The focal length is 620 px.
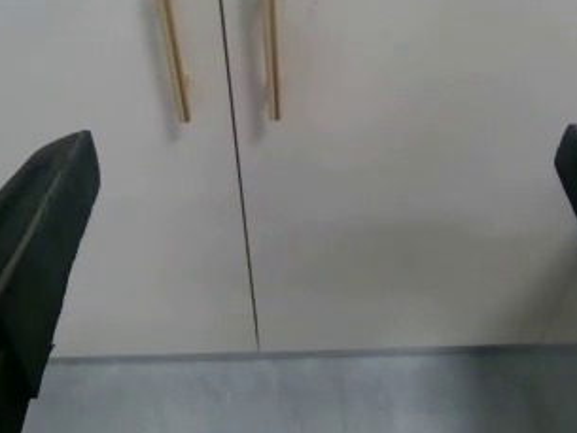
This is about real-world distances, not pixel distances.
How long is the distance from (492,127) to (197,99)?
284 mm

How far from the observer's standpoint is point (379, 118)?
58.7 centimetres

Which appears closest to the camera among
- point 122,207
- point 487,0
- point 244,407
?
point 487,0

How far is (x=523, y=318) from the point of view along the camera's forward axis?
2.764 ft

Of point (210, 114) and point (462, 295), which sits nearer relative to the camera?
point (210, 114)

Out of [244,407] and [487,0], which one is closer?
[487,0]

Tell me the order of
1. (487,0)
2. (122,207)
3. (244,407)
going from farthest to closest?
(244,407) > (122,207) > (487,0)

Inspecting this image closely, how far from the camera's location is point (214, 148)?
0.615m

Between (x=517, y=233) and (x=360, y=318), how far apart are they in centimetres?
25.6

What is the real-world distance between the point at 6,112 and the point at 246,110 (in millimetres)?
231

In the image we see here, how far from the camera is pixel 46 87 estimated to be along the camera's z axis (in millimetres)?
557

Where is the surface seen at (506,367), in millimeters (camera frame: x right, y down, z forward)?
(326, 226, 939)

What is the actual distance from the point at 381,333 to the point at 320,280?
161mm

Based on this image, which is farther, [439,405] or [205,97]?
[439,405]

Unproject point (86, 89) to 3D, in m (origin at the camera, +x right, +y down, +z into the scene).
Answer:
(-0.187, -0.117, 0.558)

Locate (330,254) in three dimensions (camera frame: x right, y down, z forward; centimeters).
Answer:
(5.0, 4.5, 75.2)

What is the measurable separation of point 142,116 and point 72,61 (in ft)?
0.267

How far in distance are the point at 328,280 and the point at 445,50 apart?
36.1cm

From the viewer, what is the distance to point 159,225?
70.9 cm

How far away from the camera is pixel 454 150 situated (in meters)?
0.616

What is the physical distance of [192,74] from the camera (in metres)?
0.539

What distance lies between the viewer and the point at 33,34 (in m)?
0.515

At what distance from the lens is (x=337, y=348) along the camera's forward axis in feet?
3.021
